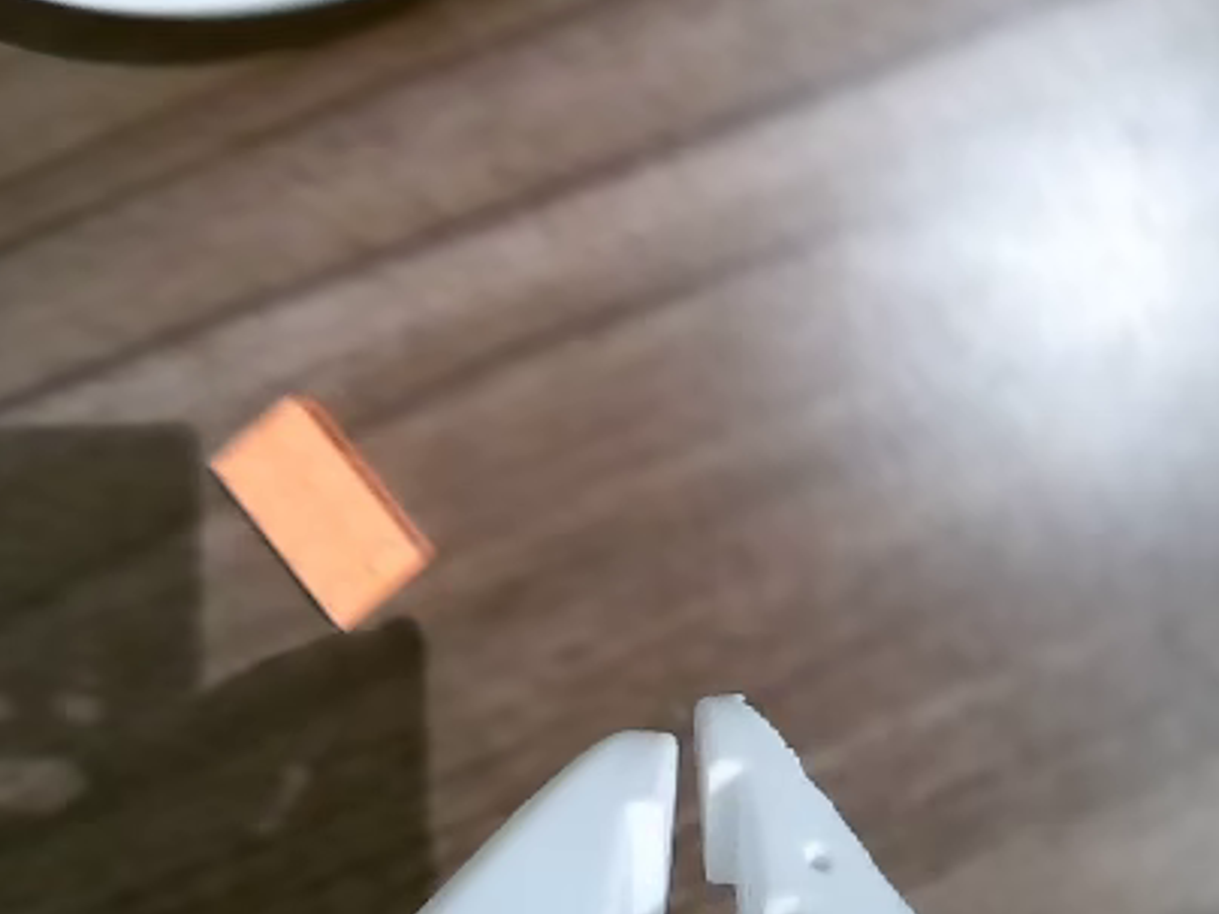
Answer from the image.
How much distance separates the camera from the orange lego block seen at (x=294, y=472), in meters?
Looks like 0.173 meters.

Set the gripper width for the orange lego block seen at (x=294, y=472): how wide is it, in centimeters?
Somewhere near 2.0 centimeters.

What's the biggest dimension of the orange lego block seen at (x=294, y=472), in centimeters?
Best guess, 3.7 centimeters.

